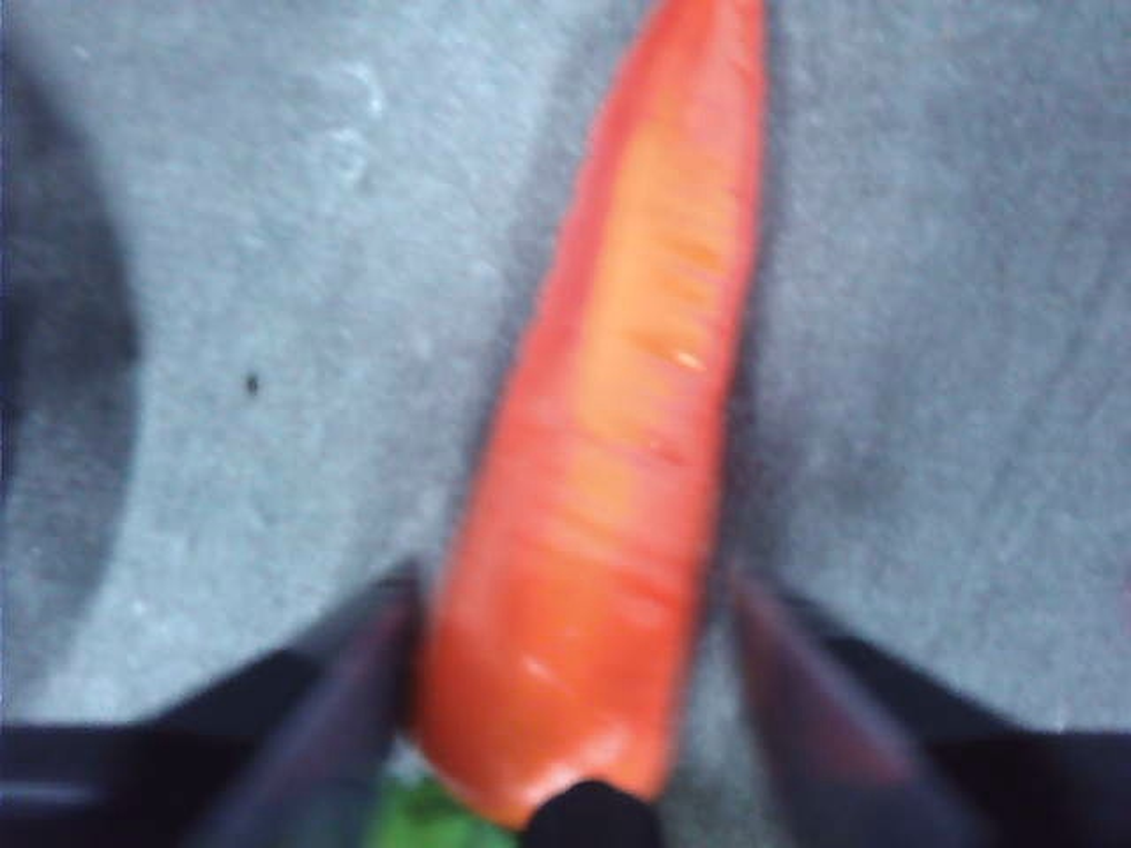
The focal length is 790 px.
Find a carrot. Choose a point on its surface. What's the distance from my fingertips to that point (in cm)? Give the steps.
Where the fingertips would meet: pixel (578, 575), depth ≈ 13.4 cm
Carrot: pixel (603, 407), depth ≈ 11.4 cm
Forward = object depth − fingertip depth = 11.4 − 13.4 = -2.0 cm
Right of the fingertips ≈ 0.4 cm
Down from the fingertips ≈ -2.8 cm
Total distance = √(forward² + right² + down²) = √((-2.0)² + 0.4² + (-2.8)²) = 3.5 cm
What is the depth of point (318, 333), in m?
0.150
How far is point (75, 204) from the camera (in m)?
0.156
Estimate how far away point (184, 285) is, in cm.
15.3
